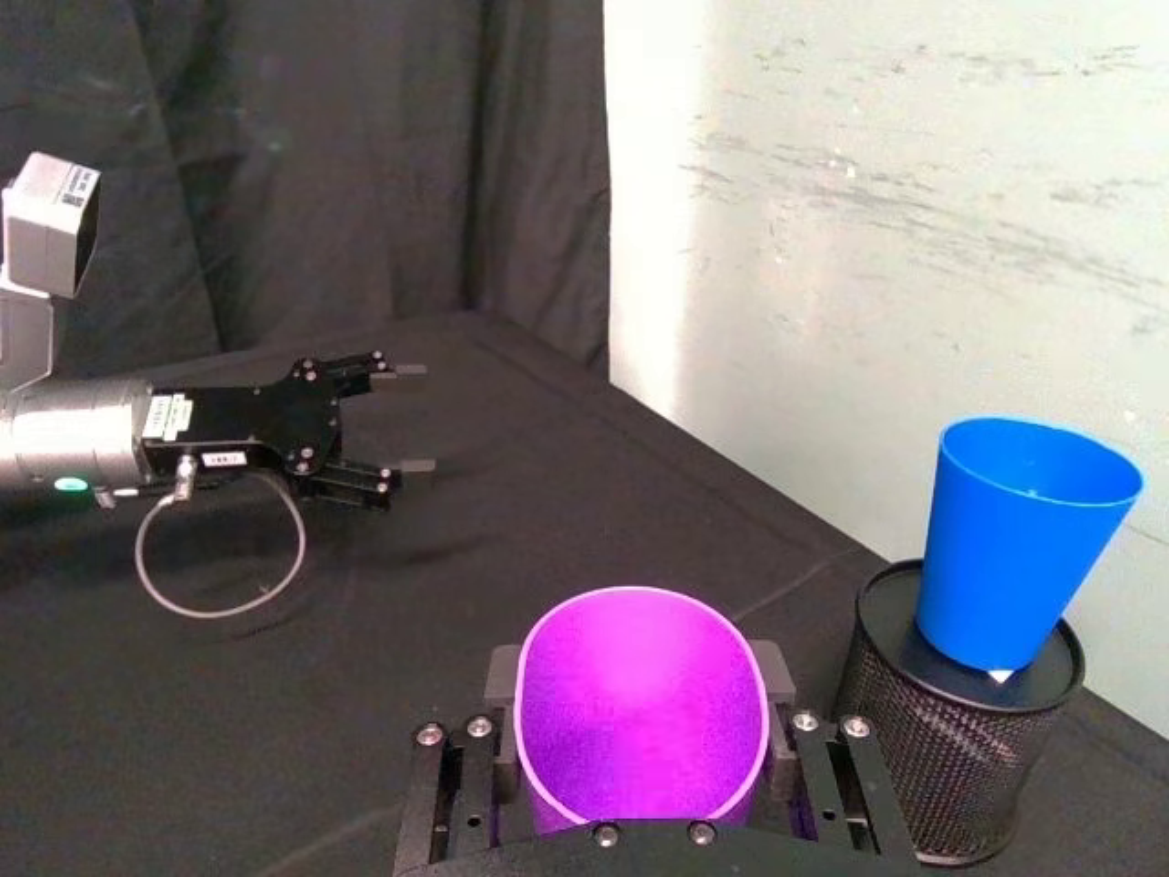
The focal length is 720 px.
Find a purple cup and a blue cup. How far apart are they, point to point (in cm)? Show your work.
Purple cup: pixel (640, 686), depth ≈ 17.1 cm
Blue cup: pixel (996, 538), depth ≈ 23.9 cm
Difference in the image plane ≈ 12.8 cm
Depth difference = 23.9 - 17.1 = 6.8 cm
Total distance = sqrt(difference in the image plane^2 + depth difference^2) = sqrt(12.8^2 + 6.8^2) = 14.5 cm
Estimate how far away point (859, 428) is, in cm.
81.8
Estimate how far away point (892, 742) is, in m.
0.29
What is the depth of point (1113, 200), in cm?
54.4
